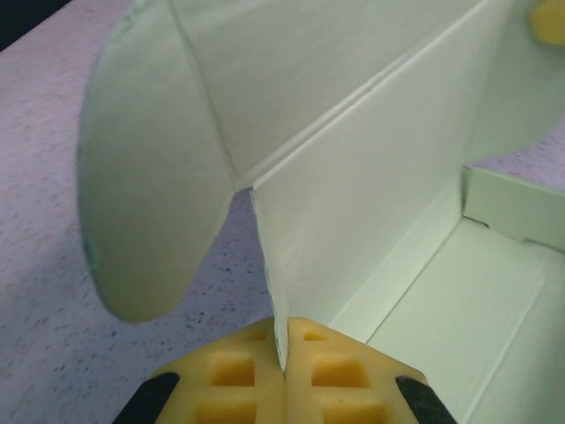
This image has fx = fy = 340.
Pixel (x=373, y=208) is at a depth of 13 cm.
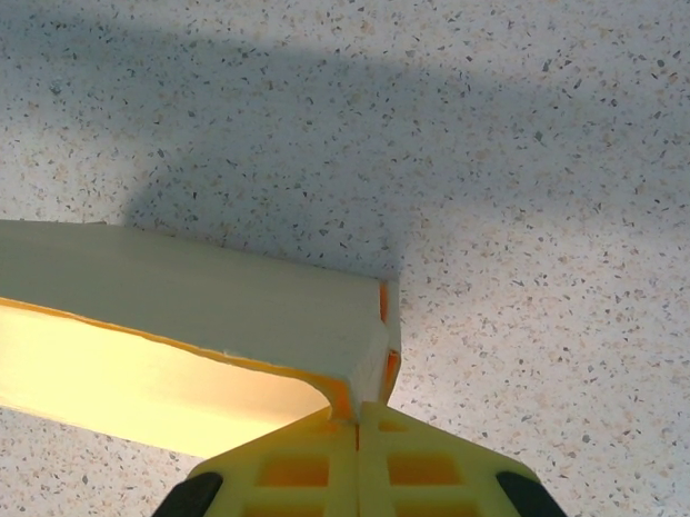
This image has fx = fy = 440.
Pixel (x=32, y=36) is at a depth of 24 cm.
